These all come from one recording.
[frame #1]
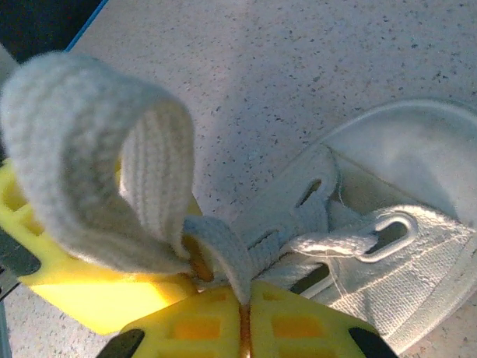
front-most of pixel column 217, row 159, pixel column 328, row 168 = Pixel column 328, row 168.
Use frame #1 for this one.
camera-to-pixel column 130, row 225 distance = 2.4 inches.
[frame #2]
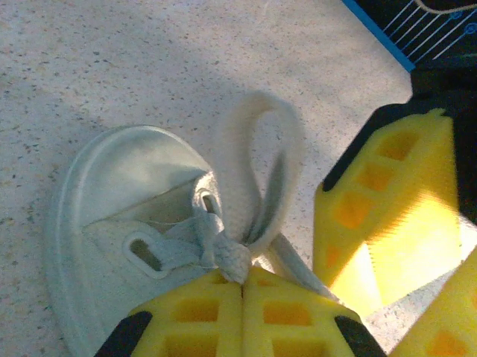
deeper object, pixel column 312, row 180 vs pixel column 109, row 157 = Pixel column 312, row 180.
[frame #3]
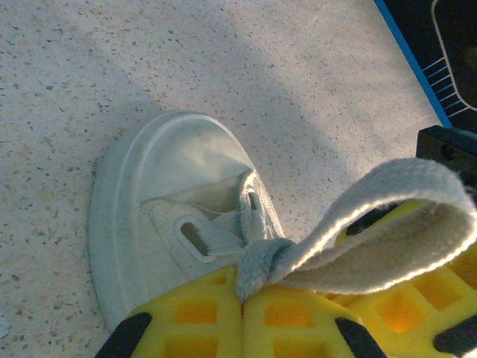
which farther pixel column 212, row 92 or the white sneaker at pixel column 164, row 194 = Pixel column 212, row 92.
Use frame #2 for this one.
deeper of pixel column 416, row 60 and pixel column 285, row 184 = Pixel column 416, row 60.
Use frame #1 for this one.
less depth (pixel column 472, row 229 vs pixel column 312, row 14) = Pixel column 472, row 229.
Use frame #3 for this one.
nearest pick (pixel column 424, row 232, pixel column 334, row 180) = Pixel column 424, row 232.
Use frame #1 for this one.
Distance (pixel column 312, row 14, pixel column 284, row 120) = 3.9 inches.
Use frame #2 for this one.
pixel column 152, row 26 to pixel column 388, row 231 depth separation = 7.6 inches.
